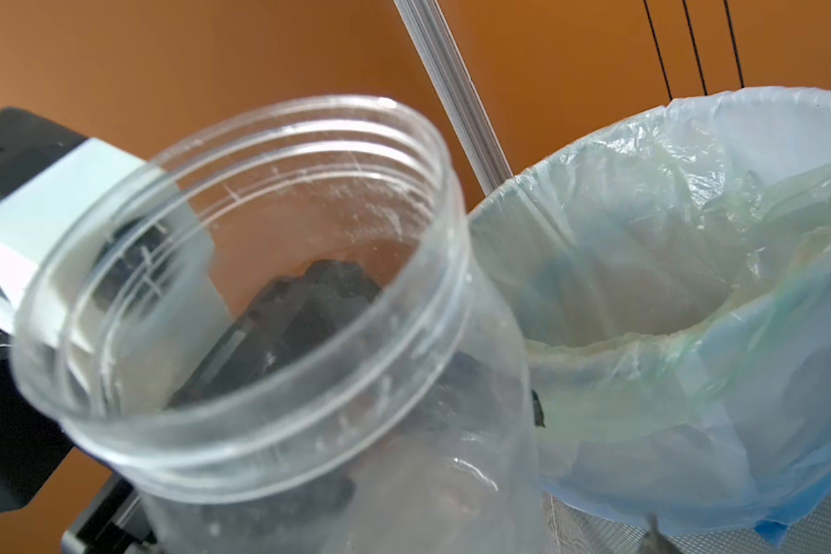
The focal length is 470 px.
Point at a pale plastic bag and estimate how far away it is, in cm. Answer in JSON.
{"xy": [810, 389], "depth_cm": 19.8}
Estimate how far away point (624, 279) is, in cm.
42.8
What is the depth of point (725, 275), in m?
0.367
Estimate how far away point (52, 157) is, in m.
0.090
